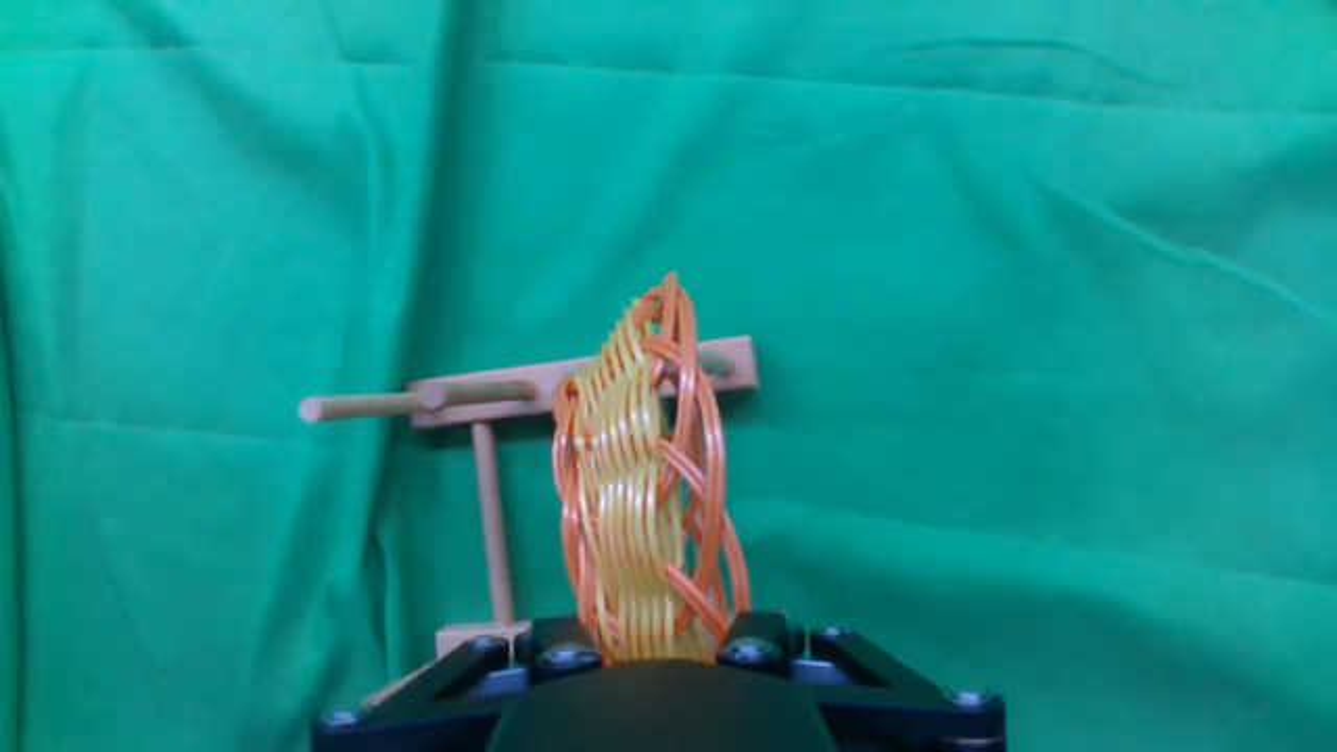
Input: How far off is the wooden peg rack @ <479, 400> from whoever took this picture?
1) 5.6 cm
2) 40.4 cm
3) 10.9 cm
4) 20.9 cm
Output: 2
